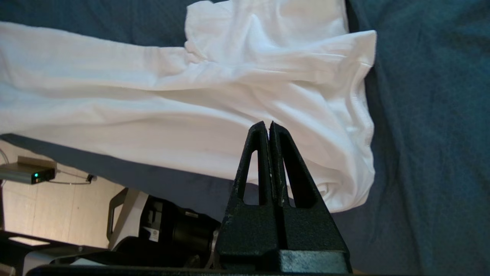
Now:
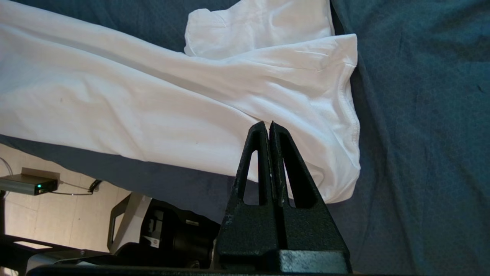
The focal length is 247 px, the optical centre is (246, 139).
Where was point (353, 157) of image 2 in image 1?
[368, 162]
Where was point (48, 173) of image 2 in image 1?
[45, 162]
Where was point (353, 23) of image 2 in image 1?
[368, 14]
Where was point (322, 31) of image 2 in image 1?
[335, 21]
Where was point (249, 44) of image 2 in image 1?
[255, 36]
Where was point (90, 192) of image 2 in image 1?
[88, 181]
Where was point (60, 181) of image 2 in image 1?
[57, 170]
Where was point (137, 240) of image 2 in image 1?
[136, 232]
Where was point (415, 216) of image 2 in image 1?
[426, 221]
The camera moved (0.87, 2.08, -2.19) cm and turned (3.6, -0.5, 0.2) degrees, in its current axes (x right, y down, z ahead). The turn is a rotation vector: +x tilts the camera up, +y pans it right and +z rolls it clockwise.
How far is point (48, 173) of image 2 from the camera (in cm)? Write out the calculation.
In image 1: (45, 162)
Lens distortion: small
Corrected for the turn = (45, 162) rotated by (-3.6, 0.5, -0.2) degrees = (47, 178)
Disparity in y = 178 − 173 = 5 px, too small to triangulate
Estimated depth ≈ 133.1 cm
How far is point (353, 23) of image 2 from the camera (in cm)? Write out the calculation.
In image 1: (368, 14)
Lens distortion: small
Corrected for the turn = (368, 14) rotated by (-3.6, 0.5, -0.2) degrees = (367, 32)
Disparity in x = 367 − 353 = 14 px
Pixels from centre = 367 − 246 = 121 px
Depth = (focal length × move right − pixels from centre × move ahead) / disparity = (247 × 0.87 − 121 × (-2.19)) / 14 = (214.89 − (-264.99)) / 14 = 479.88 / 14 = 34.3 cm
